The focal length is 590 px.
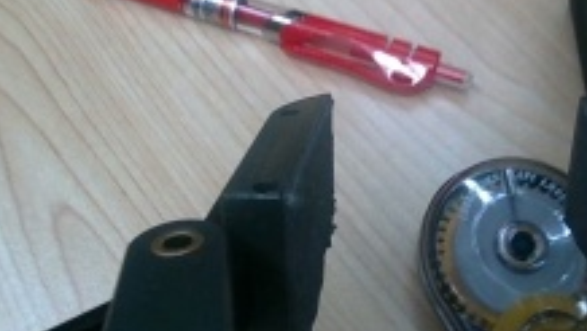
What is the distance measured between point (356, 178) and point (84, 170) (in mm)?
77

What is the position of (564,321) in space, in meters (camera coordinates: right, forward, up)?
(0.063, 0.131, -0.037)

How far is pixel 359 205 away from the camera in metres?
0.164

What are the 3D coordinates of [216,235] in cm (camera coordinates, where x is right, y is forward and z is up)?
(-0.9, 7.4, -0.8)

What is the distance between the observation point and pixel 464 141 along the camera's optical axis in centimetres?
16.9

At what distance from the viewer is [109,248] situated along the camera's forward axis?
166mm

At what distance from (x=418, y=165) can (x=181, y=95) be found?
7.5cm

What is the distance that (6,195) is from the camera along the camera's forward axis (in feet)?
0.579

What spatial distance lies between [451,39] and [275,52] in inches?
2.27

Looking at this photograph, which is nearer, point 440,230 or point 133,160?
point 440,230

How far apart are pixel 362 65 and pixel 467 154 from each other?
4.2 centimetres

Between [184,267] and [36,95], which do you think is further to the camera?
[36,95]

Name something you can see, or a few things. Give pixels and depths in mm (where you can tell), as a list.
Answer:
- red pen (257, 20): 187 mm
- round clear correction-tape dispenser (518, 291)

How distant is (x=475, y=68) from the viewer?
0.592 ft

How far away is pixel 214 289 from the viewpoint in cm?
6.5

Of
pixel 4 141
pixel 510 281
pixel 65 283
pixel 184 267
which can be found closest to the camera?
pixel 184 267

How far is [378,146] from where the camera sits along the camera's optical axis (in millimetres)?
171

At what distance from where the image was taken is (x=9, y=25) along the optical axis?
20.5 centimetres
